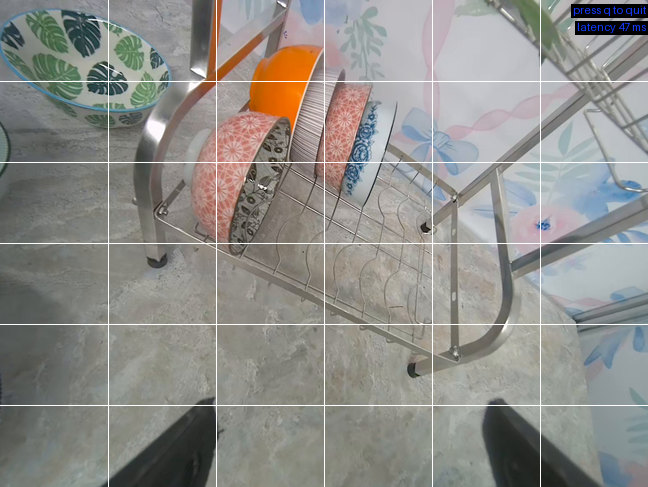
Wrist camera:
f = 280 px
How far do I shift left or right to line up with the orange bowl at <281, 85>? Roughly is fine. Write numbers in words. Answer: left six centimetres
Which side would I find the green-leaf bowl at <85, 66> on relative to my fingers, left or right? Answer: left
